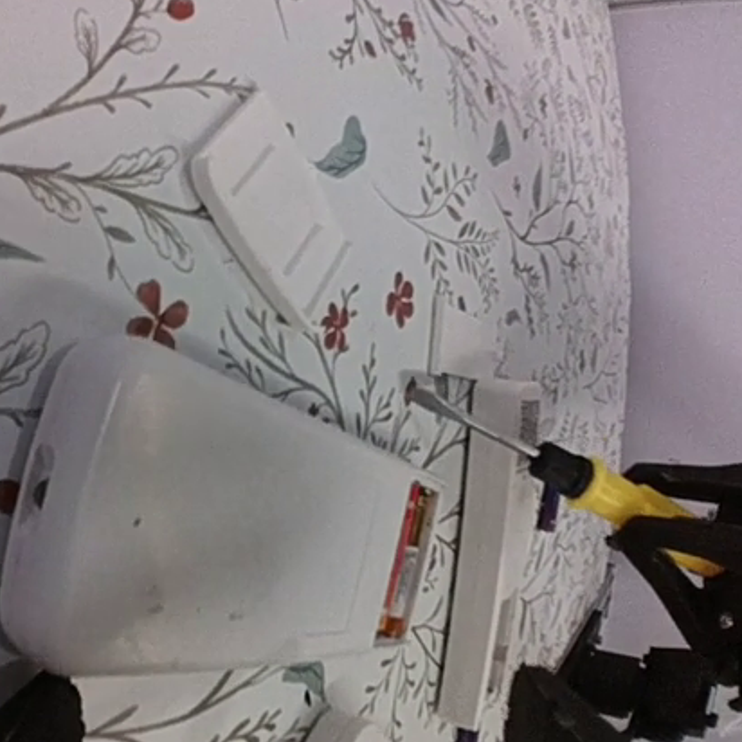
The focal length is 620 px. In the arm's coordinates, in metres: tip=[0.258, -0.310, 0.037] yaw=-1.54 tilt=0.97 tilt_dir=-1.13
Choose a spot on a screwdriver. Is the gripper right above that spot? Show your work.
Screwdriver: pixel (582, 479)
Where the gripper would land: (218, 667)
Gap right in the image ~ 0.127 m
Gap up in the image ~ 0.013 m
Image right, in the arm's axes = (cos(yaw), sin(yaw)) = (cos(-1.54), sin(-1.54)) = (0.031, -1.000)
Image up, in the arm's axes = (-sin(yaw), cos(yaw)) = (1.000, 0.031)
Move = gap right * image right + gap up * image up = 0.127 * (0.031, -1.000) + 0.013 * (1.000, 0.031) = (0.017, -0.127) m
New position = tip + move = (0.258, -0.310) + (0.017, -0.127) = (0.275, -0.437) m
Length of the move = sqrt(0.017**2 + (-0.127)**2) = 0.128 m
Lined up (within 0.02 m)? 0.128 >= 0.02, so no
